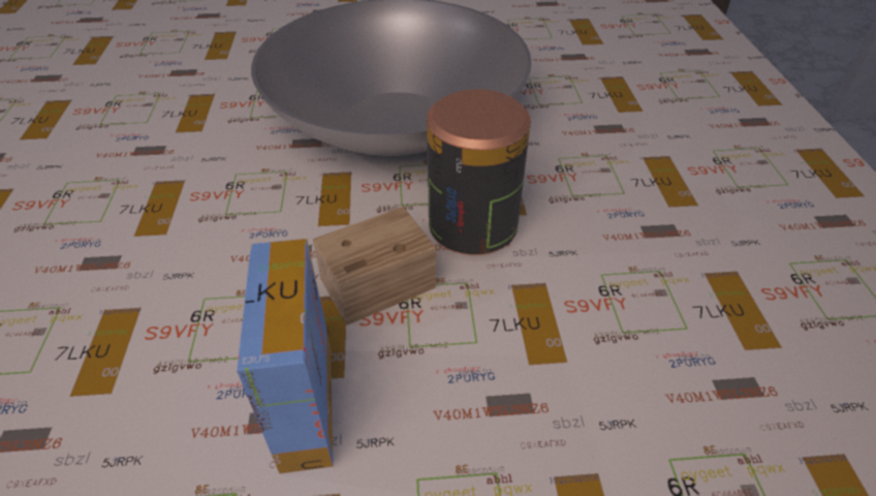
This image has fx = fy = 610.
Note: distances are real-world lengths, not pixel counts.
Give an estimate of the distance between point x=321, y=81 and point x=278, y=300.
0.377 m.
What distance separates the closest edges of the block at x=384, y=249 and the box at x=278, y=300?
0.023 m.
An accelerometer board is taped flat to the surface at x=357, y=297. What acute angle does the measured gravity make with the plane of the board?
0°.
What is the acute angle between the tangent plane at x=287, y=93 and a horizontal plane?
44°.
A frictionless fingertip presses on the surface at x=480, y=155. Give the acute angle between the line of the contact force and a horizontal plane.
0°.
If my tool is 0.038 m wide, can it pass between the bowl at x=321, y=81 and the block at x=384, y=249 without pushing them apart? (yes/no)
Yes.
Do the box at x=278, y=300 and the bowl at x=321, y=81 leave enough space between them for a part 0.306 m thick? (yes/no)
No.
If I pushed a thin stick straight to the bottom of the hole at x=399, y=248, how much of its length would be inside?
0.006 m.
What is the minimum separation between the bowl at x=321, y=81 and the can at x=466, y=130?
0.006 m.
